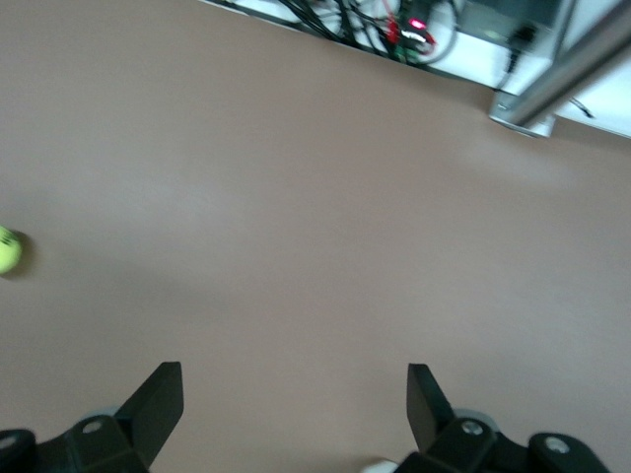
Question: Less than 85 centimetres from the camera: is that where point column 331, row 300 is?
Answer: yes

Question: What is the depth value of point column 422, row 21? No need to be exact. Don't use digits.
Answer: fifty-two centimetres

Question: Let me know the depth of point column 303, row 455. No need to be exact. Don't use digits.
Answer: fifty centimetres

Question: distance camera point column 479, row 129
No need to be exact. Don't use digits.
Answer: fifty-two centimetres

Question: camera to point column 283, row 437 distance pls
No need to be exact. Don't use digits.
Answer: fifty centimetres

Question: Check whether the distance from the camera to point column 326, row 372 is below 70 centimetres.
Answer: yes

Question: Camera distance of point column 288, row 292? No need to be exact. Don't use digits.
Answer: fifty-one centimetres

